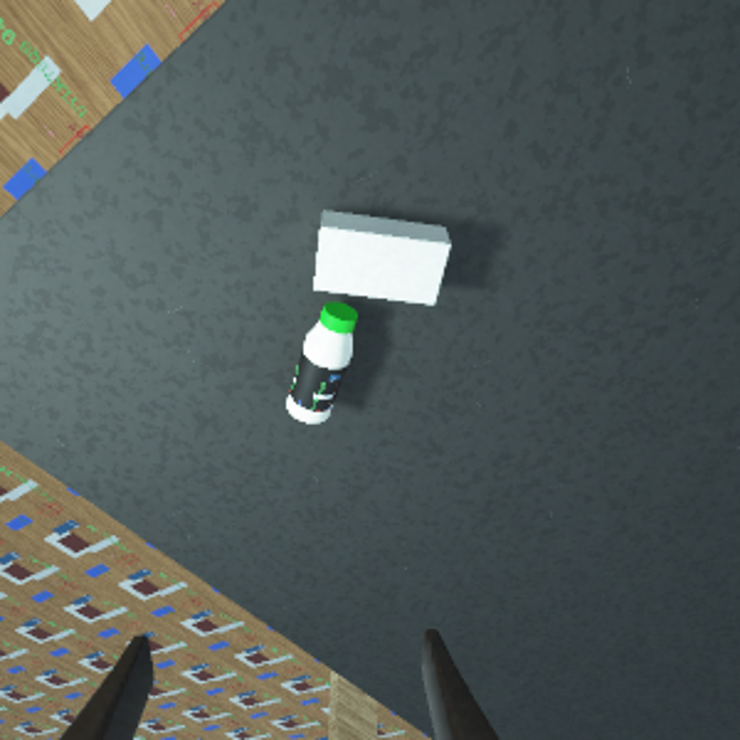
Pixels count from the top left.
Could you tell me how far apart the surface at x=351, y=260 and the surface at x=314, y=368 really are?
10.3 cm
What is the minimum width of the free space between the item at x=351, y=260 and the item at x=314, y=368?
2.2 cm
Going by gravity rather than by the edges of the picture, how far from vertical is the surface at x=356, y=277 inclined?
90°
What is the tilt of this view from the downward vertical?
35°
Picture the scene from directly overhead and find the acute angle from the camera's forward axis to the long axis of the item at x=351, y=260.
79°
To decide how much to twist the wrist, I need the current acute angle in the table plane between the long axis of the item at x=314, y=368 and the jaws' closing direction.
74°
